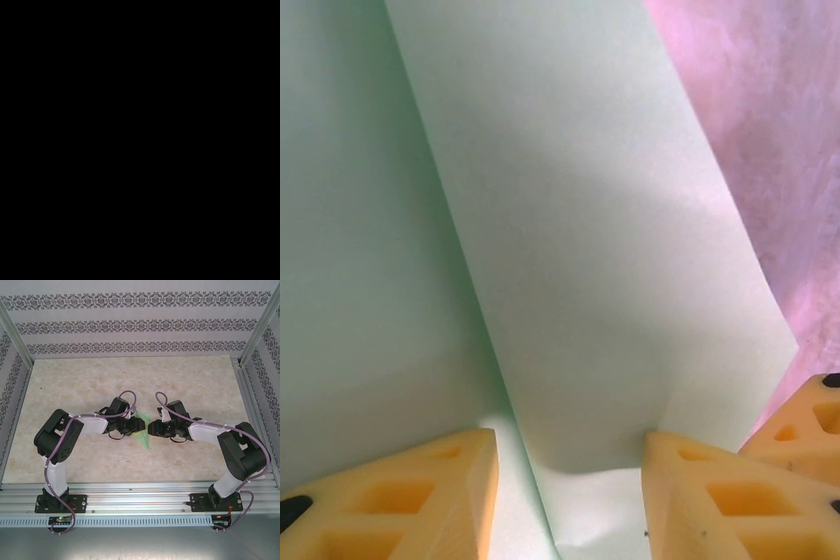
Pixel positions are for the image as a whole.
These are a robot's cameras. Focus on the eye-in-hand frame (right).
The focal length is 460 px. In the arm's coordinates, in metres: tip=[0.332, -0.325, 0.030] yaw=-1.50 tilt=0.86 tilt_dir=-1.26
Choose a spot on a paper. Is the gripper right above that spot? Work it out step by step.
Paper: pixel (585, 233)
Going straight down, the gripper lands at: (566, 449)
Offset right in the image ≈ 0.000 m
Offset up in the image ≈ 0.045 m
Image right, in the arm's axes = (cos(yaw), sin(yaw)) = (cos(-1.50), sin(-1.50)) = (0.071, -0.997)
Image up, in the arm's axes = (-sin(yaw), cos(yaw)) = (0.997, 0.071)
Move = offset right * image right + offset up * image up = 0.000 * (0.071, -0.997) + 0.045 * (0.997, 0.071) = (0.045, 0.003) m
Target = tip + move = (0.332, -0.325) + (0.045, 0.003) = (0.377, -0.322) m
Distance to move = sqrt(0.045^2 + 0.003^2) = 0.045 m
Lined up (within 0.02 m)? 0.045 >= 0.02, so no
